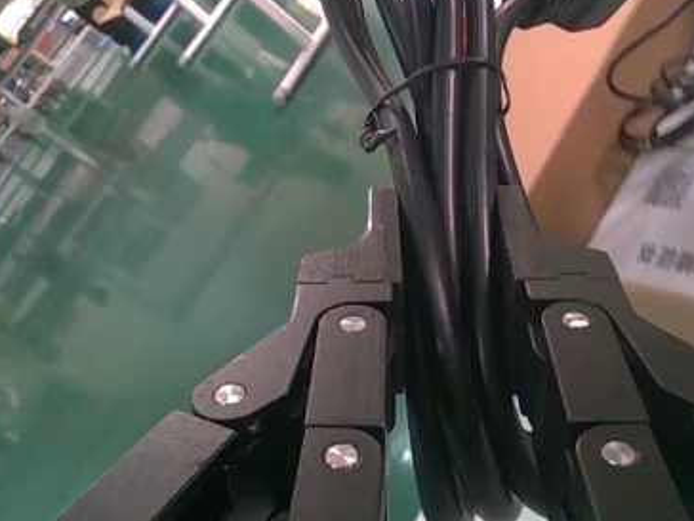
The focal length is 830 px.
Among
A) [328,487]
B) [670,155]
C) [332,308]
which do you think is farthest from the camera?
[670,155]

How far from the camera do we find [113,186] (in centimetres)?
374.6

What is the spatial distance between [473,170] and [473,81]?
0.016 m

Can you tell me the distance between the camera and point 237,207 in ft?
8.941

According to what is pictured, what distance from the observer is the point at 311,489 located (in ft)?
0.307

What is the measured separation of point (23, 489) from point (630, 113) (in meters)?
2.758

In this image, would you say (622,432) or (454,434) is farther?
(454,434)

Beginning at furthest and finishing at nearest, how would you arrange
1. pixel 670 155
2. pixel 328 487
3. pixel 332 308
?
pixel 670 155, pixel 332 308, pixel 328 487

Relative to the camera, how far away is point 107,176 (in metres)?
3.861

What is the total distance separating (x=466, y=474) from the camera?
0.463 feet

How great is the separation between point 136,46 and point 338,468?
483.3 cm

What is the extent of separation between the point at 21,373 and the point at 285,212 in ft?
4.903

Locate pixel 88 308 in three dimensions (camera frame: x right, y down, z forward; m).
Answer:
(-0.969, 0.175, 3.206)

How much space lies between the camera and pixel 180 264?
2816 mm

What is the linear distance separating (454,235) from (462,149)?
16 millimetres

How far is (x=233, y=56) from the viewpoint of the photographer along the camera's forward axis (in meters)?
3.563

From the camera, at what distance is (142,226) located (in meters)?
3.248

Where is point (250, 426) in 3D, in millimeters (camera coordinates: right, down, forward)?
(-12, 21, 106)

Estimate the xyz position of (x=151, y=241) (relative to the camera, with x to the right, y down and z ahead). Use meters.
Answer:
(-0.715, -0.074, 3.106)

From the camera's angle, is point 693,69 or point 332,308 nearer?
point 332,308

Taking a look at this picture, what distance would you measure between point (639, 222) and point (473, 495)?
0.288m

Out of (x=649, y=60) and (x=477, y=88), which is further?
(x=649, y=60)

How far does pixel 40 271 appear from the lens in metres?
3.799
